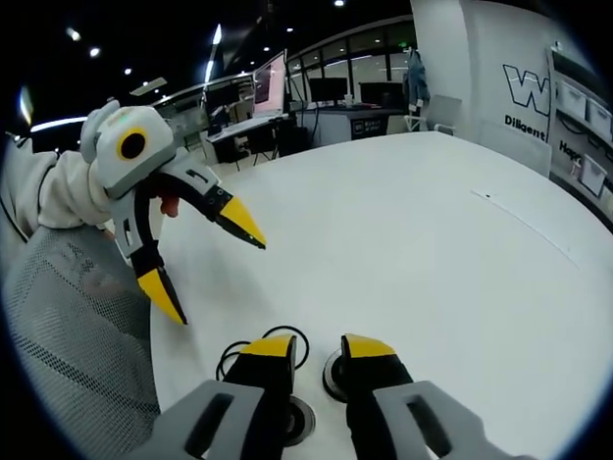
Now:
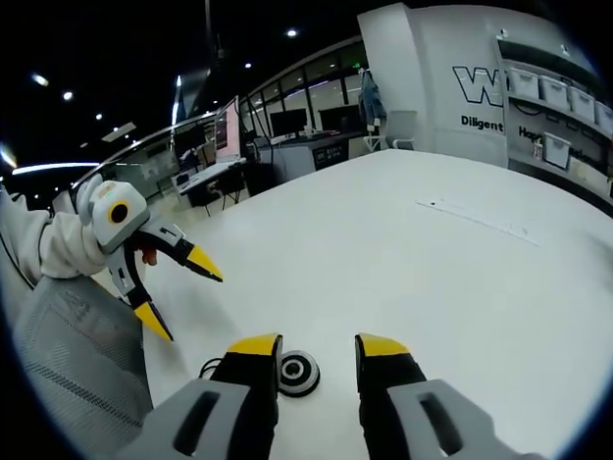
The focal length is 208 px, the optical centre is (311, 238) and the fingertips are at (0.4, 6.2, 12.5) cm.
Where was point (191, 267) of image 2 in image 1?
[223, 224]
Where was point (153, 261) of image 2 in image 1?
[173, 212]
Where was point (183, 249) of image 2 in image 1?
[216, 200]
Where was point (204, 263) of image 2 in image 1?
[243, 221]
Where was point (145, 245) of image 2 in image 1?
[166, 191]
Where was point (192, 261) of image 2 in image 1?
[227, 217]
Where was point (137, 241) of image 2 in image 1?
[155, 186]
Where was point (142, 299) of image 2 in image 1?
[150, 264]
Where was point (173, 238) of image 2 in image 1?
[203, 185]
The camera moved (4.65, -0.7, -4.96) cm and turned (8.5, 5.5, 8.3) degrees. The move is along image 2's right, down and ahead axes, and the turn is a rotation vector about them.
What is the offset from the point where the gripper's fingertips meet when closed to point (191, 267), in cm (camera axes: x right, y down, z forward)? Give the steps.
In image 1: (223, 224)
Lens distortion: too large to triangulate
Depth ≈ 20.7 cm
Right of the camera ≈ -13.7 cm
Down from the camera ≈ 3.3 cm
From the fingertips = (right, down, depth) - fingertips = (-13.7, 3.3, 20.7) - (0.4, 6.2, 12.5) = (-14.1, -2.9, 8.2) cm
Between the fingers? no
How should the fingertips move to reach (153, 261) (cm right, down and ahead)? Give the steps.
In image 1: (173, 212)
Lens distortion: too large to triangulate
Depth ≈ 22.4 cm
Right of the camera ≈ -21.8 cm
Down from the camera ≈ 3.1 cm
From the fingertips = (right, down, depth) - fingertips = (-21.8, 3.1, 22.4) - (0.4, 6.2, 12.5) = (-22.2, -3.1, 9.9) cm
Between the fingers? no
